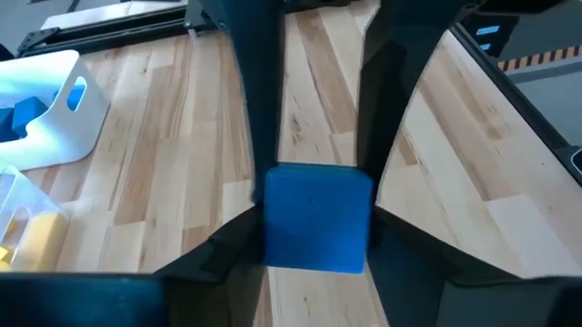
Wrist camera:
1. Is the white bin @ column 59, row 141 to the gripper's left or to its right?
The white bin @ column 59, row 141? left.
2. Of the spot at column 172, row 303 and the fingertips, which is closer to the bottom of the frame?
The spot at column 172, row 303 is nearer the bottom of the frame than the fingertips.
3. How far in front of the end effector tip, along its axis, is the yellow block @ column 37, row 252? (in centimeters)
Roughly 15 cm ahead of the tips.
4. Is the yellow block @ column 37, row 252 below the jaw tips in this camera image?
Yes.
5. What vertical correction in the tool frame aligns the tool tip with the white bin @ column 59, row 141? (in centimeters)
Shift 4 cm down.
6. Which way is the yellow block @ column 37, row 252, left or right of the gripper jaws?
I'd say left.
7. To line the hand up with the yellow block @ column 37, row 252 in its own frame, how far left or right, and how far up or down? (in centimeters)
Shift 27 cm left and 13 cm down.
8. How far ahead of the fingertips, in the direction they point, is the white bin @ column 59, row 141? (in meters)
0.25 m forward.
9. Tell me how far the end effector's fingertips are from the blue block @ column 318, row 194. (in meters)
Distance is 0.02 m.
